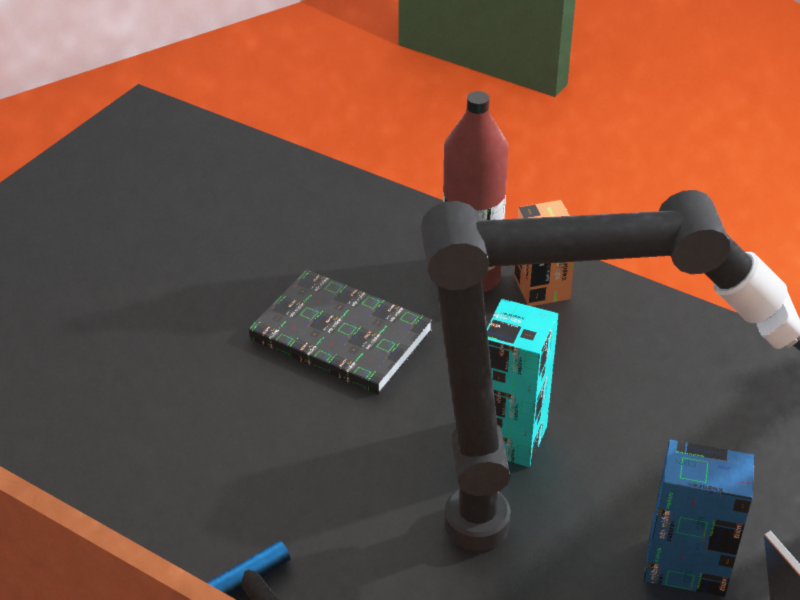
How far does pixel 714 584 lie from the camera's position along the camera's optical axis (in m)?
1.502

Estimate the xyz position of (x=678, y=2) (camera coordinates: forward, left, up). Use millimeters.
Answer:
(4300, -918, 980)

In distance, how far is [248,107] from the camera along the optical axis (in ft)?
12.691

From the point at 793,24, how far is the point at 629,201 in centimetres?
111.5

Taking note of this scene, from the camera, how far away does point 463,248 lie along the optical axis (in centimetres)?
124.4

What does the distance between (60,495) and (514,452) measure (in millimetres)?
572

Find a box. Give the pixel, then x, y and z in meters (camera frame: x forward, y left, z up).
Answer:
(522,375), at (1.555, -0.146, -0.090)

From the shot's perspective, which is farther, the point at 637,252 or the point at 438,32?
the point at 438,32

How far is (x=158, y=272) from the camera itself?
1.941 meters

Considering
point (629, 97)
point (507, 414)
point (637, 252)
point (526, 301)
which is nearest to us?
point (637, 252)

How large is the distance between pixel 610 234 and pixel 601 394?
494mm

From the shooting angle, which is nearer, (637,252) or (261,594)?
(637,252)

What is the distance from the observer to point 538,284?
1.854 metres

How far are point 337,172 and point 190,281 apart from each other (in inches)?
13.23

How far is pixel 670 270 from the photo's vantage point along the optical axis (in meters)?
3.317

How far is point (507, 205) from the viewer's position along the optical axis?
3.517 meters

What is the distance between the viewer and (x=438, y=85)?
3.948 m

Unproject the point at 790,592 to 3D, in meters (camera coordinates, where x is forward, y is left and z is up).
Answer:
(1.343, -0.402, -0.301)
